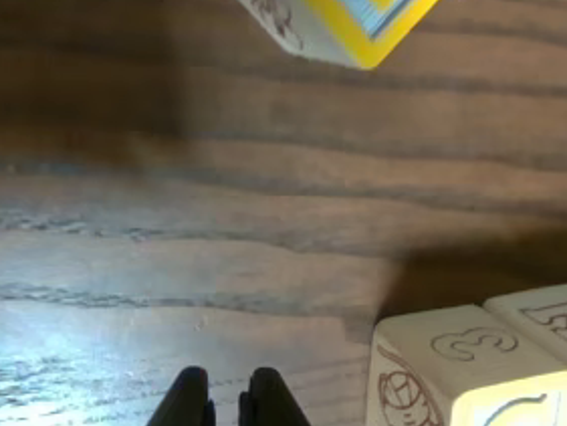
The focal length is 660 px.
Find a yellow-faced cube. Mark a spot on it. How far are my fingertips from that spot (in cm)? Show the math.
Where the fingertips would meet: pixel (214, 404), depth ~ 9.5 cm
Yellow-faced cube: pixel (469, 384), depth ~ 12.7 cm
Ahead = object depth - fingertip depth = 12.7 - 9.5 = 3.2 cm
Right of the fingertips ~ 4.9 cm
Down from the fingertips ~ 0.7 cm
Straight-line distance = sqrt(ahead**2 + right**2 + down**2) = sqrt(3.2**2 + 4.9**2 + 0.7**2) = 5.9 cm
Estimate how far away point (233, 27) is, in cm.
12.3
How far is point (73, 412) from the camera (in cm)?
13.3
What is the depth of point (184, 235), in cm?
13.1
